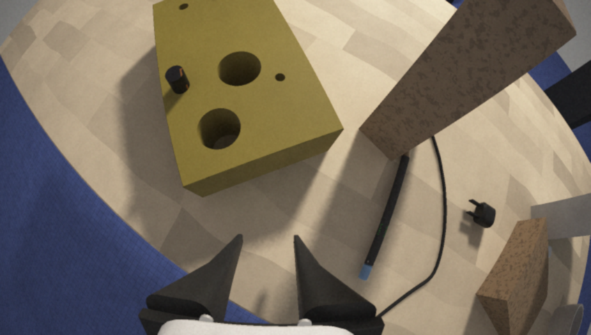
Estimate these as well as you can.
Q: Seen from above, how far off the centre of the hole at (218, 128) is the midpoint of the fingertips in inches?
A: 3.0 inches
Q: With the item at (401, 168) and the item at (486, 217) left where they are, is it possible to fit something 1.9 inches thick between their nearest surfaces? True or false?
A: true
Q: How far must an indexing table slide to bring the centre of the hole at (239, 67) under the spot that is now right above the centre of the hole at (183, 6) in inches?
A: 3.9 inches
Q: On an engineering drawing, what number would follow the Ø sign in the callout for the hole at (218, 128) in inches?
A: 1.1 inches
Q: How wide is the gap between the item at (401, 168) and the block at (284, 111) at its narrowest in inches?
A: 2.5 inches
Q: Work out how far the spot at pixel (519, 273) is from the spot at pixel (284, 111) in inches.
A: 10.5 inches
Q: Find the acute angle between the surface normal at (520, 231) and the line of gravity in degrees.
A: 90°
